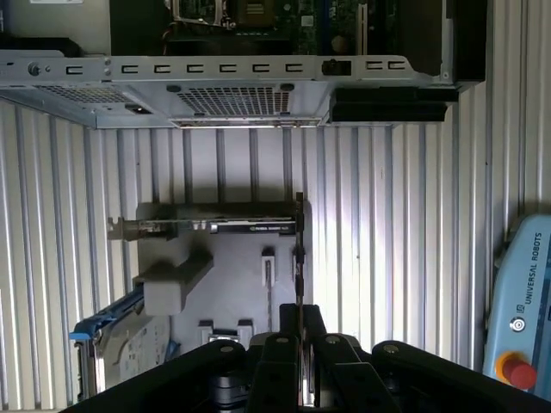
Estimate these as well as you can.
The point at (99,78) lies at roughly 23 cm from the camera.
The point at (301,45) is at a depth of 38 cm.
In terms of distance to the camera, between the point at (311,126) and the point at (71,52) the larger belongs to the point at (311,126).
